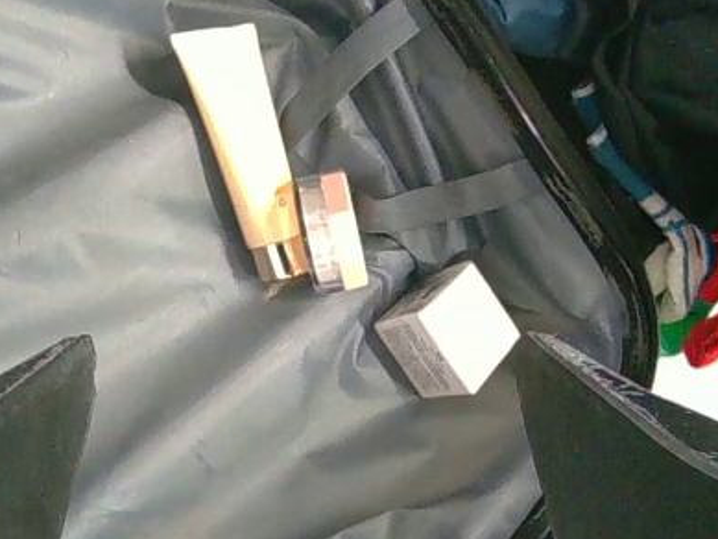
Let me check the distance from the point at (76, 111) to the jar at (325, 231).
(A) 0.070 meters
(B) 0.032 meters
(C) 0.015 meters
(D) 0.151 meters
D
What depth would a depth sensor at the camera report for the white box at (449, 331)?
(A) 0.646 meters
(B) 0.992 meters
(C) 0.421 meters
C
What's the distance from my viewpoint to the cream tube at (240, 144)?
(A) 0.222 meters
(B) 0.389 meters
B
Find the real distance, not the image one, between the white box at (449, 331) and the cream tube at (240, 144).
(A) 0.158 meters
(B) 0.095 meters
A
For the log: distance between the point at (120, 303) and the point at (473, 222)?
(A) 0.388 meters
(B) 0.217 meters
B
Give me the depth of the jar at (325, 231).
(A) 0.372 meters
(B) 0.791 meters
A
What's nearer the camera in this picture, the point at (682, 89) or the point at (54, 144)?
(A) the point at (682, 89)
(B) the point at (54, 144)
B
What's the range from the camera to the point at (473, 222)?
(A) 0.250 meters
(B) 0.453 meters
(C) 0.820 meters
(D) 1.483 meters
B
